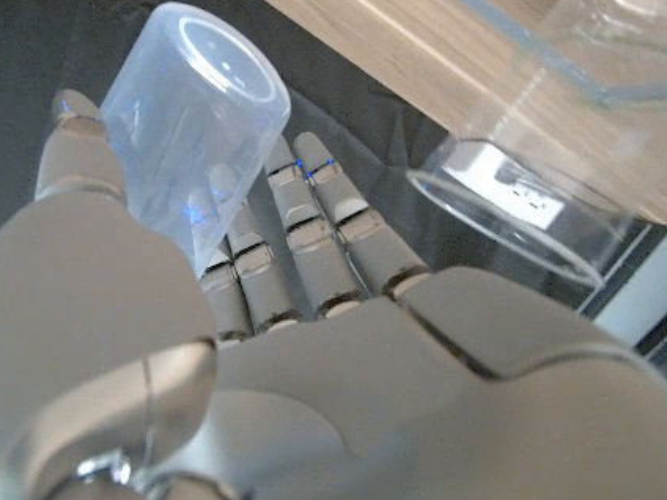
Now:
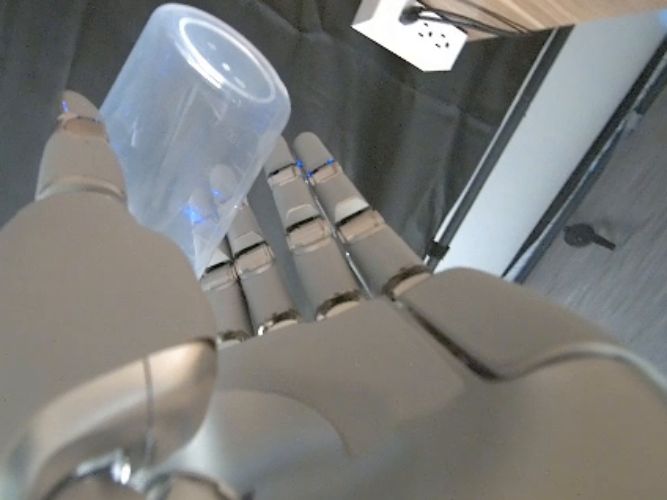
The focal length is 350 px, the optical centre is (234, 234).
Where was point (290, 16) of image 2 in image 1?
[377, 150]
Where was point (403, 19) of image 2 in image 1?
[497, 175]
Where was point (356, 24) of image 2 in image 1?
[444, 167]
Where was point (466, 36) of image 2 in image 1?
[566, 202]
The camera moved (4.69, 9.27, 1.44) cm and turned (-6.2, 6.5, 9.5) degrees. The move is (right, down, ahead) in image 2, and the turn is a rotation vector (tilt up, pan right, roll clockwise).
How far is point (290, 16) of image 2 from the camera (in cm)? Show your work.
Match in image 1: (377, 150)
Lens distortion: small, but non-square pixels can throw off triangulation
Estimated depth ≈ 51.5 cm
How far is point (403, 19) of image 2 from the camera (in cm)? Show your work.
Match in image 1: (497, 175)
Lens distortion: small, but non-square pixels can throw off triangulation
Estimated depth ≈ 48.0 cm
